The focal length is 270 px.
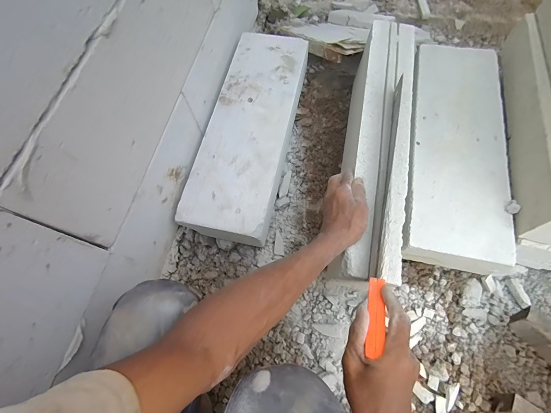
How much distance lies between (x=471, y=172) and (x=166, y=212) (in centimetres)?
68.7

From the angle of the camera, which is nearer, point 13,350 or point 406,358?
point 406,358

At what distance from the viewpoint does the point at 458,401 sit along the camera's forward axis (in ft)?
1.761

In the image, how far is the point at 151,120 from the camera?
0.503 m

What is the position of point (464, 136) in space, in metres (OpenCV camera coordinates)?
(0.446, -0.166, 0.638)

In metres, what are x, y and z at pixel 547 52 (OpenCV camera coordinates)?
(0.625, -0.354, 0.622)

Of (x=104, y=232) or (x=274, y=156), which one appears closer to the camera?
(x=104, y=232)

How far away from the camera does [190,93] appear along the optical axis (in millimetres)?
624

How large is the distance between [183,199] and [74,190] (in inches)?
10.34

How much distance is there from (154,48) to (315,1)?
0.824m

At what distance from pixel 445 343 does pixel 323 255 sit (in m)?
0.413

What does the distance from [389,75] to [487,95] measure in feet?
0.986

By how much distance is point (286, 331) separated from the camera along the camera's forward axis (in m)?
0.621

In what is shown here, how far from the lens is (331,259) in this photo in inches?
16.70

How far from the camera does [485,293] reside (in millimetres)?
622

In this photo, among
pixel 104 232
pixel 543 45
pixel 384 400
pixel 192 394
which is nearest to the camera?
pixel 192 394

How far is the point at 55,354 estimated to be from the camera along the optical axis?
38.1 centimetres

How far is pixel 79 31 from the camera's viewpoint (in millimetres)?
332

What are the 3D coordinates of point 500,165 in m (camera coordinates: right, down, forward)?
(0.506, -0.092, 0.608)

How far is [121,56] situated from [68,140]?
15.6 cm

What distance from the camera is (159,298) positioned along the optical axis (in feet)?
1.092

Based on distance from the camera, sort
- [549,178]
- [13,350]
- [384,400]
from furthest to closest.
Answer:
[549,178]
[13,350]
[384,400]

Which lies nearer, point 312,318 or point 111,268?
point 111,268
